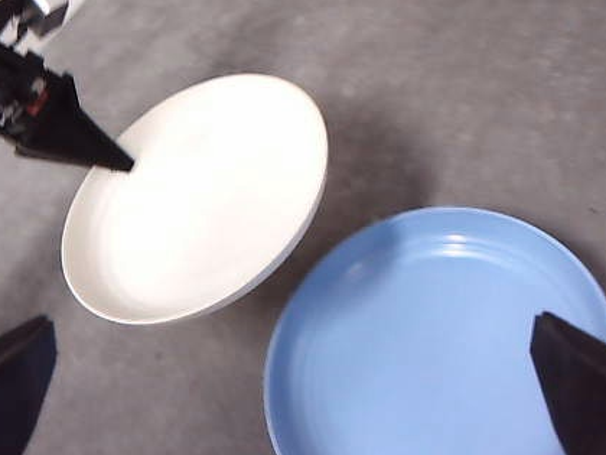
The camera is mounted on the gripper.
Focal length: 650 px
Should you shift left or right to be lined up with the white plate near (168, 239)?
left
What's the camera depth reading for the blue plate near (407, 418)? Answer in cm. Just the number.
36.7
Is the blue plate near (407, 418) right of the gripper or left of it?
right
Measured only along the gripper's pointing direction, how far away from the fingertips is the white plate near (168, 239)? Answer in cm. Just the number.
28.3
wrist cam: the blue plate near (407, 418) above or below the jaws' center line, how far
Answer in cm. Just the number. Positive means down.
18.7
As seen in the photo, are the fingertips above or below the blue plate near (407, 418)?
above
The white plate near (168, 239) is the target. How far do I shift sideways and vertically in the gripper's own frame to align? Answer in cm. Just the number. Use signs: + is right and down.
-8.3, 12.1
